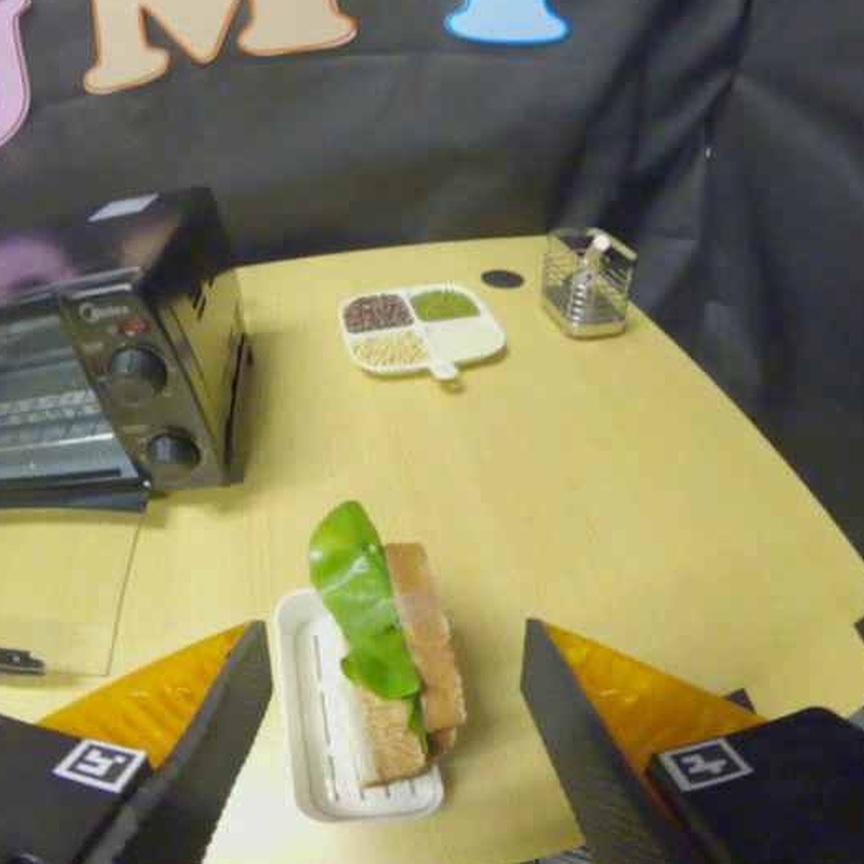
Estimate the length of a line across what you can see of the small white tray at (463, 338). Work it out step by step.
Real span ≈ 16.0 cm
Edge pixels: (345, 341), (500, 326)
Span in pixels = √((500 − 345)² + (341 − 326)²) = 156 px
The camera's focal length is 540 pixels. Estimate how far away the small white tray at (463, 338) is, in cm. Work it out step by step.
Distance = focal length × real span / span in pixels = 540 × 16.0 / 156 = 55.4 cm
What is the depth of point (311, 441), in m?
0.429
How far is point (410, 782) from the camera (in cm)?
20.2
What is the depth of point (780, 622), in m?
0.264
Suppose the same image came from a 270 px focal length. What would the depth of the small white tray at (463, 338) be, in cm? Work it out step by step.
Distance = focal length × real span / span in pixels = 270 × 16.0 / 156 = 27.7 cm
